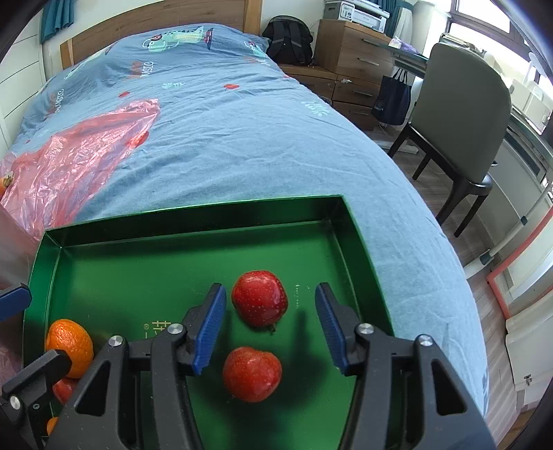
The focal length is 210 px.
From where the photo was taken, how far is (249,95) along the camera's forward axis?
0.398m

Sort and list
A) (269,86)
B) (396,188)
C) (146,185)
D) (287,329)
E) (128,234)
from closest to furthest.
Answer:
(287,329) → (128,234) → (146,185) → (396,188) → (269,86)

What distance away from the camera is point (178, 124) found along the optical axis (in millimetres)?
291

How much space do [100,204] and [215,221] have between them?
0.150 meters

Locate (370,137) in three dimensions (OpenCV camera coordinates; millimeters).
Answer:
(770, -725, 1387)

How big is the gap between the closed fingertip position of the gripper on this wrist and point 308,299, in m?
0.034

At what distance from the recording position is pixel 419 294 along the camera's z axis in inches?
5.58

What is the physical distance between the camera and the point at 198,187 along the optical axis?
20.4cm

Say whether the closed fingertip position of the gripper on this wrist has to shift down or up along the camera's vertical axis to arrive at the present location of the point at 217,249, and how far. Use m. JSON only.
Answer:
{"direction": "up", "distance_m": 0.023}

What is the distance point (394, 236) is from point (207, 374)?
0.193 metres

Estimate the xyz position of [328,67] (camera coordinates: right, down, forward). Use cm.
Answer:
(40.4, -113.7, 110.3)

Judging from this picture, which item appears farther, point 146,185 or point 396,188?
point 396,188

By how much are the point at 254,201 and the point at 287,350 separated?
0.108 meters

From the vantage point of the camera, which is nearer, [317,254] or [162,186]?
[317,254]

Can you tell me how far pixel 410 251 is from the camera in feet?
0.547

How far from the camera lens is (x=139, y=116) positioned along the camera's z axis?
314mm

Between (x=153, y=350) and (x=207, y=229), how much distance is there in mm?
120

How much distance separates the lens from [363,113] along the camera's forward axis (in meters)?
1.325

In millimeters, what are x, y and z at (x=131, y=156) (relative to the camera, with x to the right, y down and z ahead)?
(-190, -103, 234)

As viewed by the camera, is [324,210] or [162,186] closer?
[324,210]

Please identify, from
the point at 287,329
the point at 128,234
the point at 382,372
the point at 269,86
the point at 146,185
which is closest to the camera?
the point at 382,372

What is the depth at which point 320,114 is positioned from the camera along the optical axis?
0.358 m

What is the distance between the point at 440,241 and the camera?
19.5 centimetres

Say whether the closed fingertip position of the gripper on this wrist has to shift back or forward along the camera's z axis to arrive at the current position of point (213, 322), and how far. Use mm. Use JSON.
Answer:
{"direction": "back", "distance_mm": 37}

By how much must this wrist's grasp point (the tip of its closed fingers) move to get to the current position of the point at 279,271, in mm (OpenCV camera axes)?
(6, -7, 29)

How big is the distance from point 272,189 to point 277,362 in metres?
0.156

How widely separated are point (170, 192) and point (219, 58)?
0.941 metres
